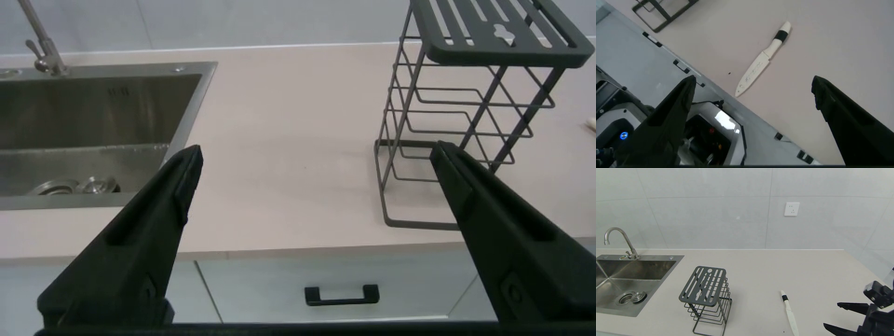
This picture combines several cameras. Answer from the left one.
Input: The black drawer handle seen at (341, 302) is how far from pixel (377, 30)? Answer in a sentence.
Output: Taking depth into account, pixel (377, 30) and the black drawer handle seen at (341, 302) are 62.1 cm apart.
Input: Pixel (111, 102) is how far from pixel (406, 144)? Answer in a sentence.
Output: Taking depth into account, pixel (406, 144) and pixel (111, 102) are 63.4 cm apart.
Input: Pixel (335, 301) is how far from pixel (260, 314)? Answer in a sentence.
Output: Taking depth into account, pixel (260, 314) and pixel (335, 301) are 12.1 cm apart.
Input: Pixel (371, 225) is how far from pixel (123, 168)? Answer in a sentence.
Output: Taking depth into account, pixel (123, 168) and pixel (371, 225) are 60.0 cm apart.
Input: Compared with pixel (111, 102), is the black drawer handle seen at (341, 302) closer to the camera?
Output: Yes
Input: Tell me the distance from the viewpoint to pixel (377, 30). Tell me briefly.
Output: Measured from the camera, pixel (377, 30) is 72.8 cm away.
